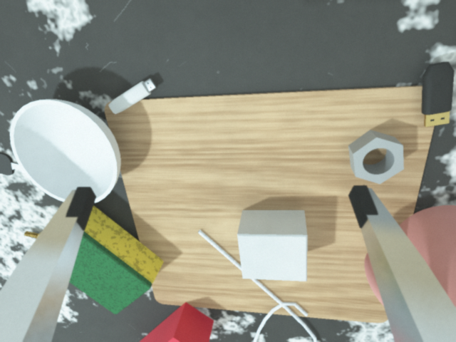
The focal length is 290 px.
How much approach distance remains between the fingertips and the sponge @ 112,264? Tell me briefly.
40 millimeters.
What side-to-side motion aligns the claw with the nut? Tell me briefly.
117 millimeters right, approximately.
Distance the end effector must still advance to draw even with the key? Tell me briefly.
That'd be 123 millimeters.
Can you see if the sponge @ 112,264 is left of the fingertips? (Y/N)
Y
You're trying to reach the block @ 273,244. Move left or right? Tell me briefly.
Right, no doubt.
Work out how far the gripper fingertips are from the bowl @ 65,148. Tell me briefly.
I'd put it at 204 millimeters.
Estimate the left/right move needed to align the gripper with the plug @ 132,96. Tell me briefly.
It comes to 71 millimeters left.
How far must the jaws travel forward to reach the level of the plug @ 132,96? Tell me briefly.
120 millimeters in the pointing direction.
